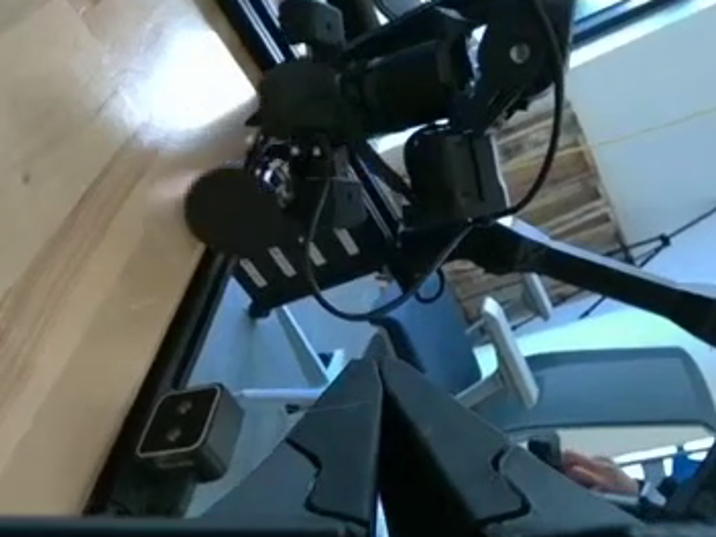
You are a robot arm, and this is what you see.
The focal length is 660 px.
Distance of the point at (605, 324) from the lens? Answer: The depth is 3.442 meters.
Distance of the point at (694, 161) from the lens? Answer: The depth is 3.255 meters.
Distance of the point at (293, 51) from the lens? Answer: The depth is 0.694 meters.
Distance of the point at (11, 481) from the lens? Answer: The depth is 0.286 meters.
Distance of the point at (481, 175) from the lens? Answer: The depth is 0.480 meters.
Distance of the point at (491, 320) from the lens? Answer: The depth is 1.422 meters.
